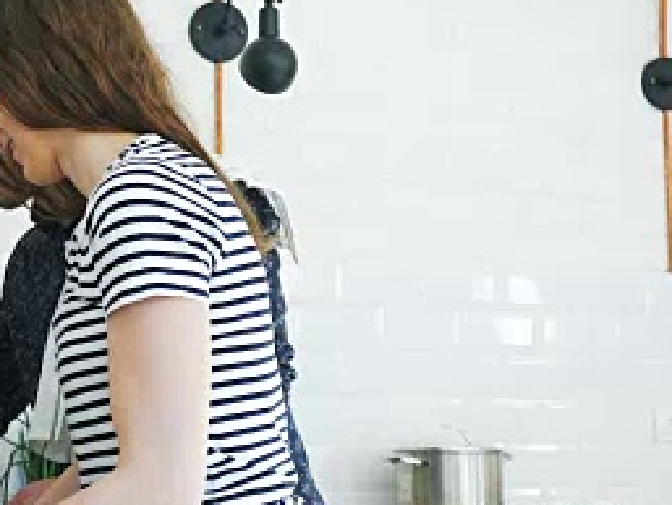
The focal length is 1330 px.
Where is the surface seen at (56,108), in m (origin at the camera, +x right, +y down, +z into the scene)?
(-0.27, -0.14, 1.30)

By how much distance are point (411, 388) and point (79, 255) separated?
174 cm

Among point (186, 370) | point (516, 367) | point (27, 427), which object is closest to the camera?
point (186, 370)

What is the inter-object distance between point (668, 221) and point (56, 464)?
1.71 meters

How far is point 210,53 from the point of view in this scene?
7.96ft

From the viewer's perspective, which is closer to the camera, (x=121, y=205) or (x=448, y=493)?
(x=121, y=205)

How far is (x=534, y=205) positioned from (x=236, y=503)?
1984mm

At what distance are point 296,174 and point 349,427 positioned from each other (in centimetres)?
55

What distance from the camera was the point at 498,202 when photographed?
10.2ft

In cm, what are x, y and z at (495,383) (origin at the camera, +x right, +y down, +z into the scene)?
(34, 29, 301)

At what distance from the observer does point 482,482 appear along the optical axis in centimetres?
271

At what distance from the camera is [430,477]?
107 inches

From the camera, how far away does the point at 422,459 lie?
2727mm

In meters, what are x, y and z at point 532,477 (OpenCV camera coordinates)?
(0.43, 0.50, 3.03)

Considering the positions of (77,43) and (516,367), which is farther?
(516,367)

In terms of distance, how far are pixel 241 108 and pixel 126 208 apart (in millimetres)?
1740

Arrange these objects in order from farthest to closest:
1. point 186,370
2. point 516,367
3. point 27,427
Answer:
point 516,367 → point 27,427 → point 186,370

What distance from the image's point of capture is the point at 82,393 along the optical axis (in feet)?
4.27

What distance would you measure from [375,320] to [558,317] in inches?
17.8

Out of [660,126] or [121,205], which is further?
[660,126]

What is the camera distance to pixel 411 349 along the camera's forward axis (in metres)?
2.93

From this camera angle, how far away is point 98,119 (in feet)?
4.28

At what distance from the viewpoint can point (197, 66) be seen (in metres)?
2.81
